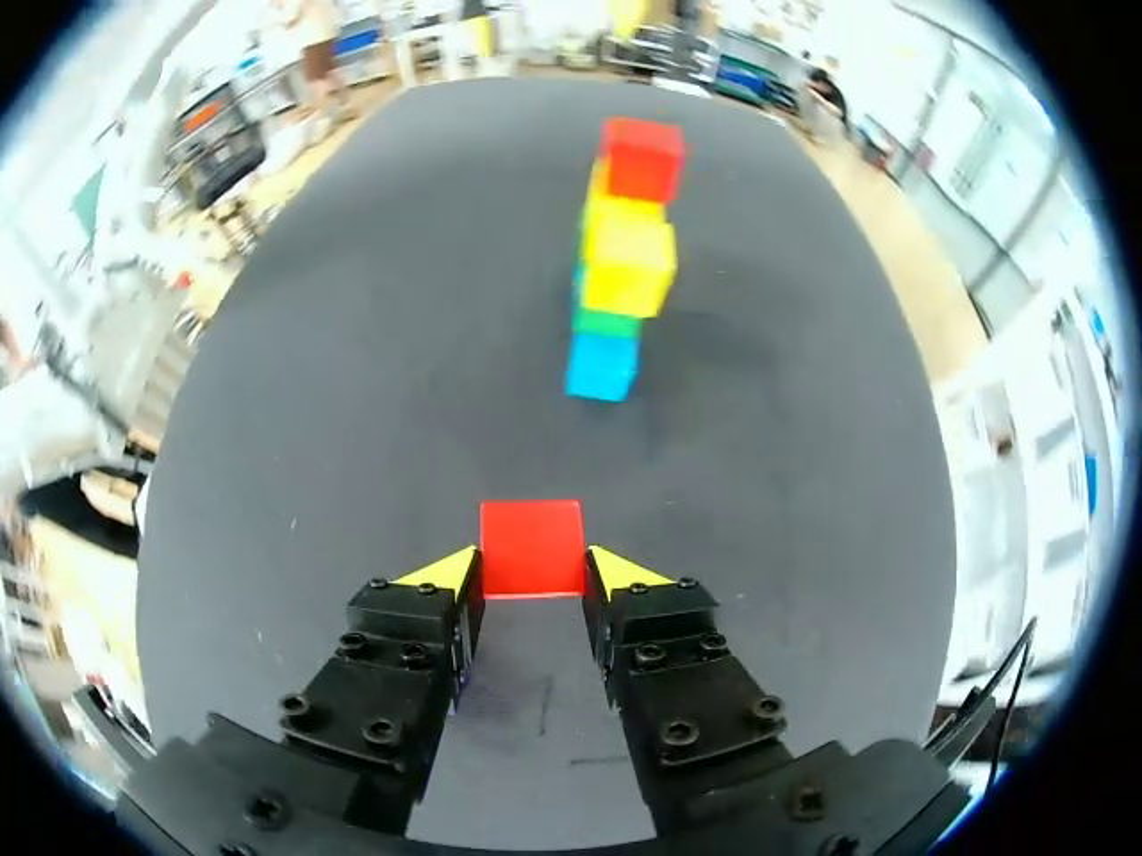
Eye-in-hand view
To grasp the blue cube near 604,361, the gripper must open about 3.4 cm.
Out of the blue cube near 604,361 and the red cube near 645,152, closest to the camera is the red cube.
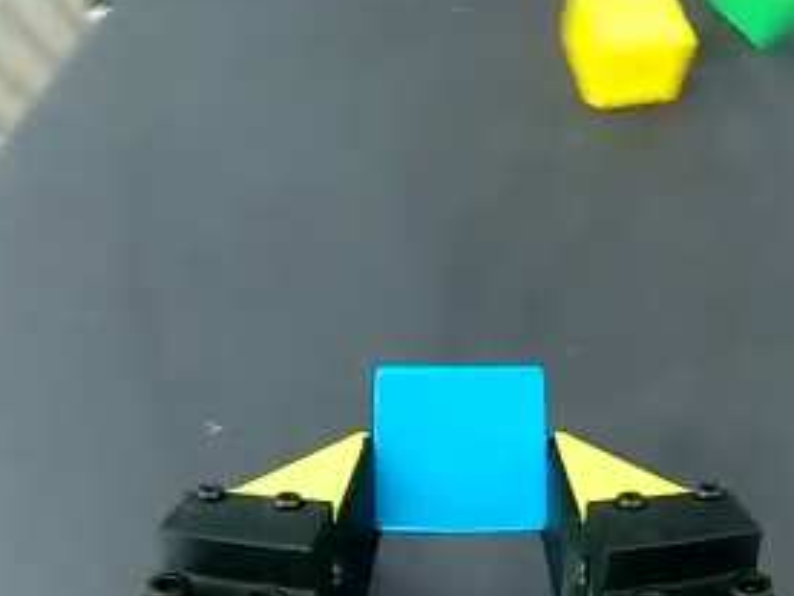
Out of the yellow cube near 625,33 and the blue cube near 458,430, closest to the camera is the blue cube.
